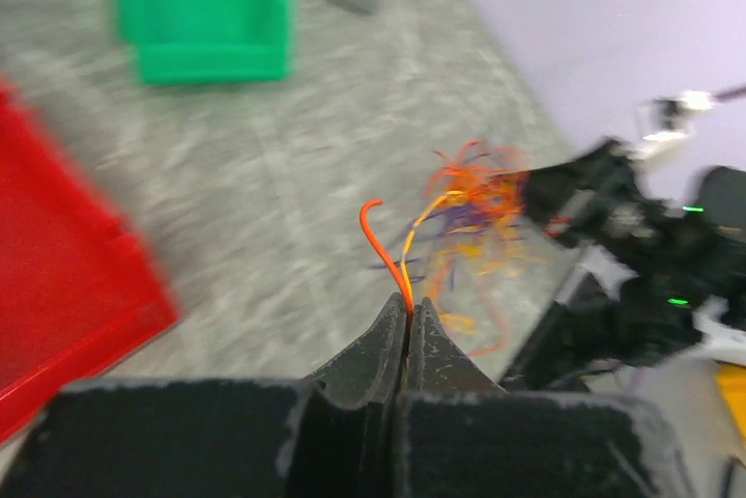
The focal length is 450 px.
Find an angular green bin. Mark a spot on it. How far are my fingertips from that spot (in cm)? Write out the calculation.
Where the fingertips would meet: at (414, 304), depth ≈ 14.9 cm
Angular green bin: at (212, 57), depth ≈ 35.3 cm
Ahead = object depth - fingertip depth = 35.3 - 14.9 = 20.4 cm
Right of the fingertips ≈ -16.9 cm
Down from the fingertips ≈ -17.2 cm
Total distance = √(ahead² + right² + down²) = √(20.4² + (-16.9)² + (-17.2)²) = 31.6 cm
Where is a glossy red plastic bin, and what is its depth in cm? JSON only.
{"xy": [84, 306], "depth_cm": 29.2}
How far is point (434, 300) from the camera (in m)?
0.46
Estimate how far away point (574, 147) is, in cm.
72.0
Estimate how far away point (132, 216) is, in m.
0.33
